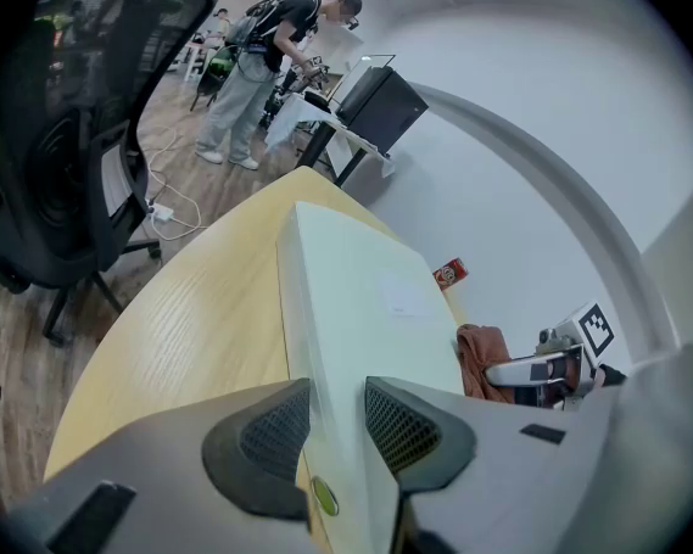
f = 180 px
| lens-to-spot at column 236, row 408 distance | 60 mm |
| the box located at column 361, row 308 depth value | 144 mm |
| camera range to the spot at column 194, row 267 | 129 mm |
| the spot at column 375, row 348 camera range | 133 mm |
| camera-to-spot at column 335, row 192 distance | 390 mm |
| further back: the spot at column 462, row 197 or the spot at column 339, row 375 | the spot at column 462, row 197 |
